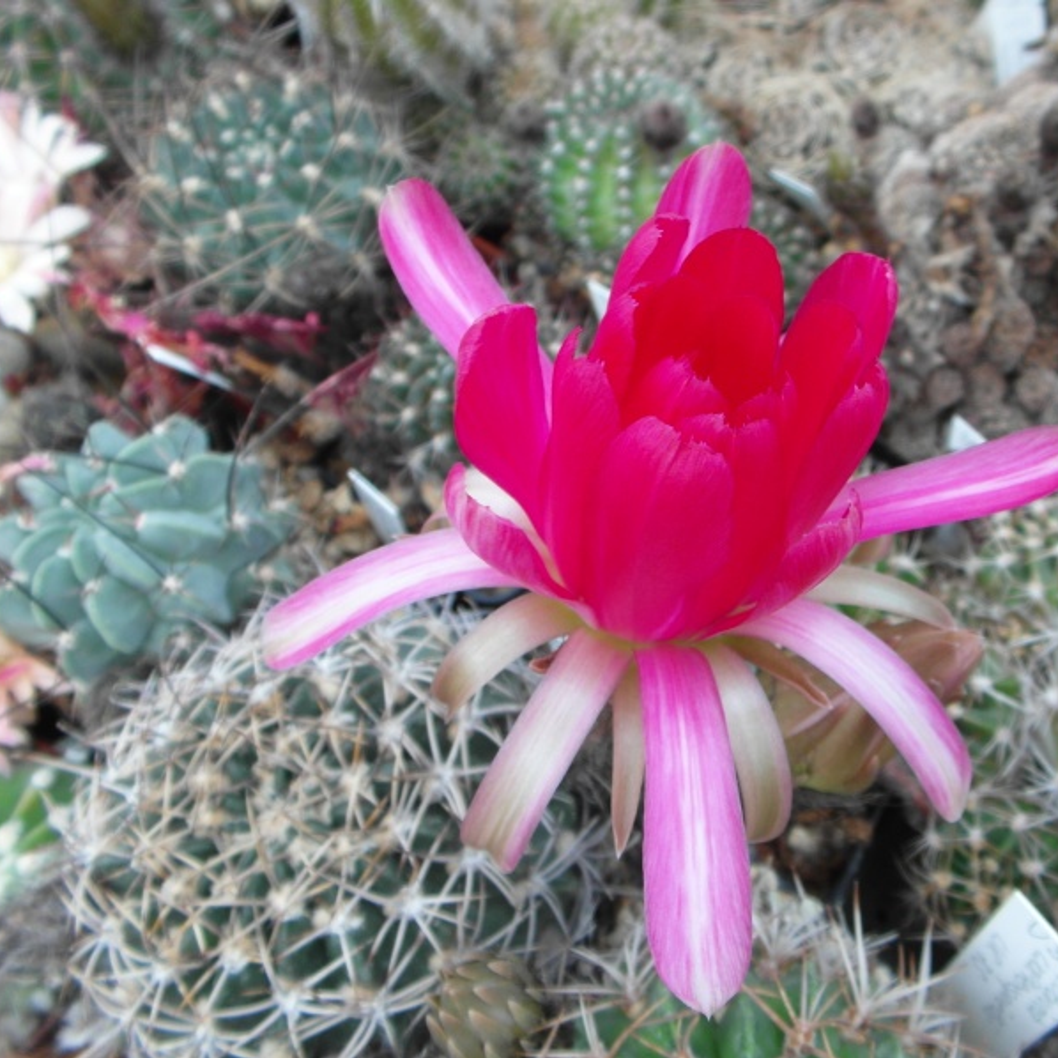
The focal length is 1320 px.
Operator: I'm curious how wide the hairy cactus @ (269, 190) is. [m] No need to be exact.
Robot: To grasp the hairy cactus @ (269, 190), the gripper must open about 0.04m.
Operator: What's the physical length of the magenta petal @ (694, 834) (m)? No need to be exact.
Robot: A ruler laid along the magenta petal @ (694, 834) would read about 0.03m.
